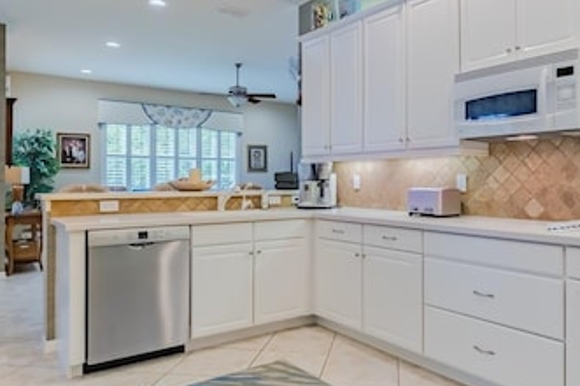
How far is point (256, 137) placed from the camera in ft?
37.5

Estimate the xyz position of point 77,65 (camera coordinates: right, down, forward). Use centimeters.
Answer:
(-341, -209, 837)

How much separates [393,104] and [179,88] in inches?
296

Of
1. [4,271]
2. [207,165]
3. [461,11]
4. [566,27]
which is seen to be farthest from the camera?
[207,165]

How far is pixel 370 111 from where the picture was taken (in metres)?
3.75

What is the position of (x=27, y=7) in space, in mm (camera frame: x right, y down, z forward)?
(-2805, -2006, 5569)

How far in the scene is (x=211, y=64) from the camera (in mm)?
8080

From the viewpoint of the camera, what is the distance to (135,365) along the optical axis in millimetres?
3329

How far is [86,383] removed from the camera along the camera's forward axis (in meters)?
3.07

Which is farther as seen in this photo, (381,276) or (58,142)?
(58,142)

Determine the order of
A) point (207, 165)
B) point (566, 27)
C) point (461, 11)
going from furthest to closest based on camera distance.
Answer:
point (207, 165) → point (461, 11) → point (566, 27)

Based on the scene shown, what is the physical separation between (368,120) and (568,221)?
163cm

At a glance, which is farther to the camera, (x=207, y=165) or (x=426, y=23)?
(x=207, y=165)

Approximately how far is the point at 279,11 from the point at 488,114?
131 inches

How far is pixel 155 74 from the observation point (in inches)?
352

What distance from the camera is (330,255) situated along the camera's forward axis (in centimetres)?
377

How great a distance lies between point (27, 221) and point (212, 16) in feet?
12.5

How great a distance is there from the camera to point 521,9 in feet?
8.69

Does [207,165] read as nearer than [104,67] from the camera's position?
No

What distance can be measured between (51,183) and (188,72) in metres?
2.91

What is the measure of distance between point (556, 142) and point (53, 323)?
3.55 m

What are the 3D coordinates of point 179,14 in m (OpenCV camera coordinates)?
(-1.22, -2.02, 5.68)

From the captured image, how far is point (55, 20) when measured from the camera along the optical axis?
599 centimetres
